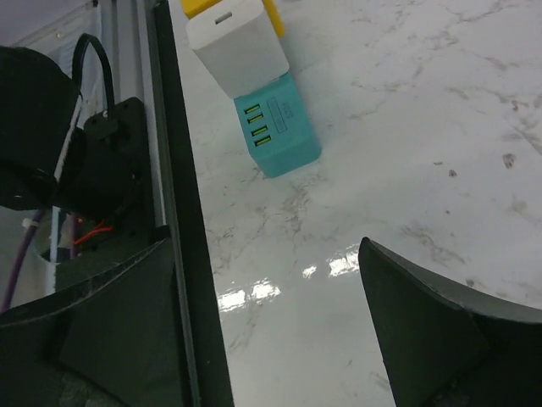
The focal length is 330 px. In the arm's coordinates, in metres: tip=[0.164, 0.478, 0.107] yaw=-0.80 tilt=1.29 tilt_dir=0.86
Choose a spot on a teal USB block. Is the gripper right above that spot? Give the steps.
Teal USB block: pixel (283, 144)
Spot straight below the gripper: (307, 283)
Gap right in the image ≈ -0.005 m
Gap up in the image ≈ 0.091 m
Image right, in the arm's axes = (cos(yaw), sin(yaw)) = (cos(-0.80), sin(-0.80)) = (0.697, -0.717)
Image up, in the arm's axes = (-sin(yaw), cos(yaw)) = (0.717, 0.697)
Move = gap right · image right + gap up · image up = -0.005 · (0.697, -0.717) + 0.091 · (0.717, 0.697) = (0.062, 0.067) m
New position = tip + move = (0.164, 0.478) + (0.062, 0.067) = (0.226, 0.545) m
Length of the move = √(0.062² + 0.067²) = 0.091 m
Lined up (within 0.02 m)? 0.091 ≥ 0.02, so no
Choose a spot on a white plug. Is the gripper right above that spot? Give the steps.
White plug: pixel (232, 37)
Spot straight below the gripper: (307, 283)
Gap right in the image ≈ -0.023 m
Gap up in the image ≈ 0.145 m
Image right, in the arm's axes = (cos(yaw), sin(yaw)) = (cos(-0.80), sin(-0.80)) = (0.697, -0.717)
Image up, in the arm's axes = (-sin(yaw), cos(yaw)) = (0.717, 0.697)
Move = gap right · image right + gap up · image up = -0.023 · (0.697, -0.717) + 0.145 · (0.717, 0.697) = (0.088, 0.118) m
New position = tip + move = (0.164, 0.478) + (0.088, 0.118) = (0.252, 0.596) m
Length of the move = √(0.088² + 0.118²) = 0.147 m
Lined up (within 0.02 m)? 0.147 ≥ 0.02, so no
